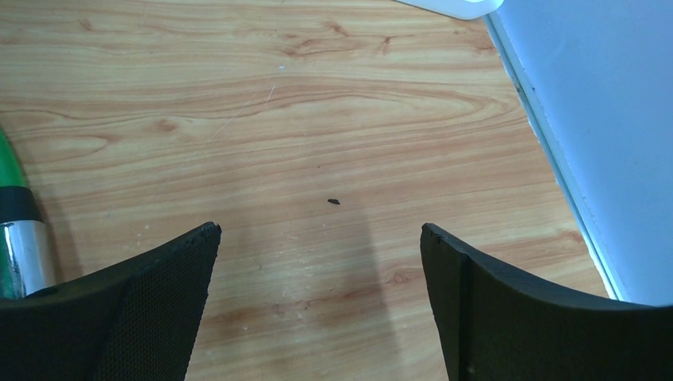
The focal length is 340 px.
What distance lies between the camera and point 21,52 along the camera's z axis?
189 mm

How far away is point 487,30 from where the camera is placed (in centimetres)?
29.2

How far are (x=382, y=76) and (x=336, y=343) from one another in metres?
0.18

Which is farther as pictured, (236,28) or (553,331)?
(236,28)

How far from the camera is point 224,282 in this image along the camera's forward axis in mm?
172

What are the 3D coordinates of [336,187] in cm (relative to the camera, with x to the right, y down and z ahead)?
(0.2, 0.0, 20.6)

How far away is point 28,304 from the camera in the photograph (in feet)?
0.20

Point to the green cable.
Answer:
[21,237]

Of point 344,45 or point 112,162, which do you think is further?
point 344,45

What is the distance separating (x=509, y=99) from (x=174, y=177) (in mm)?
250

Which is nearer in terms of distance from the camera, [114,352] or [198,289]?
[114,352]

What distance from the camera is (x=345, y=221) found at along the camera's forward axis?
0.20 metres

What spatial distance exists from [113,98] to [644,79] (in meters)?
0.37

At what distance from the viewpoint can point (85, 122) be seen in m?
0.18

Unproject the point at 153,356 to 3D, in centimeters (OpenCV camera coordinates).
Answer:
(-5.1, 4.8, 9.6)

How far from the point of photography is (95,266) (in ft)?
0.53

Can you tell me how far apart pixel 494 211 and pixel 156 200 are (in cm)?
20.7

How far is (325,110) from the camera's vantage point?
22.4 cm
